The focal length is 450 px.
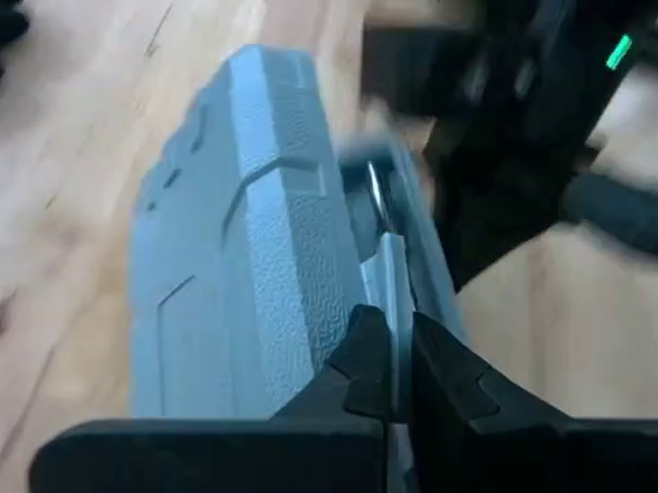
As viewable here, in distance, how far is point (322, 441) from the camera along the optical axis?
3.5cm

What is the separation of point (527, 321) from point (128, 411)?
218 millimetres

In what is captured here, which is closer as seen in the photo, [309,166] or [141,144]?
[309,166]

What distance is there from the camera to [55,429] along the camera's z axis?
0.186 metres

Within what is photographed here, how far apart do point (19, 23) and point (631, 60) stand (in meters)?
0.296

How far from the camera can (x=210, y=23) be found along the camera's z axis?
28.9 centimetres

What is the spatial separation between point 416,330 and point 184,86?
9.11 inches

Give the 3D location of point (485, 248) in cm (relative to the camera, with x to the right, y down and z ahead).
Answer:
(7.6, 0.1, 21.1)

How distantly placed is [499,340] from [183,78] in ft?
0.791

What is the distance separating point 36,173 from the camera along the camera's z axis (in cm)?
22.5

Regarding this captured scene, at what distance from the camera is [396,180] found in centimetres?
14.3

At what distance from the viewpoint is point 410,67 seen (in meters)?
0.170

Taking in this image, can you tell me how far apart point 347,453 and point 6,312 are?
215 mm

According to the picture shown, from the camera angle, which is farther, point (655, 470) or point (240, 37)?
point (240, 37)

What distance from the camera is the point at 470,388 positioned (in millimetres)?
65

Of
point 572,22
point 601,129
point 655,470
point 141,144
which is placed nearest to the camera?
point 655,470

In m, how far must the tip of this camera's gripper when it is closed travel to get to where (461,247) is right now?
0.117

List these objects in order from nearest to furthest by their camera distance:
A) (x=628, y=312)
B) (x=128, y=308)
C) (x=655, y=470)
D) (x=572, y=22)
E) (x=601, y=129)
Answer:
(x=655, y=470)
(x=572, y=22)
(x=128, y=308)
(x=628, y=312)
(x=601, y=129)

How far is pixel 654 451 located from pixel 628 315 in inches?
11.99

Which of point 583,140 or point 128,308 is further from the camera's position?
point 128,308

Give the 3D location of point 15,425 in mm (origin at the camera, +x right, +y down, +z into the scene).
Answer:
(-125, 72, 183)

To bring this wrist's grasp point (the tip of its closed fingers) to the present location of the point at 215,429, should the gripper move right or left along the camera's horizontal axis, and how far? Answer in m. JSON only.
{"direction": "left", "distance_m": 0.026}

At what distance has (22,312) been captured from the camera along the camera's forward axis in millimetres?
199

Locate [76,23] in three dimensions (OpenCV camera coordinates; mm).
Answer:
(-145, -128, 263)

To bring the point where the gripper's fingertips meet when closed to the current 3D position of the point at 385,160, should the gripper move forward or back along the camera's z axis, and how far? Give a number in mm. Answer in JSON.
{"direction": "forward", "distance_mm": 34}

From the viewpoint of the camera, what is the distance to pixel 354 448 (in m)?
0.035

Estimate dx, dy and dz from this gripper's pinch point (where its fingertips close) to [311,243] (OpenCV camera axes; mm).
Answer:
(-21, -21, 3)
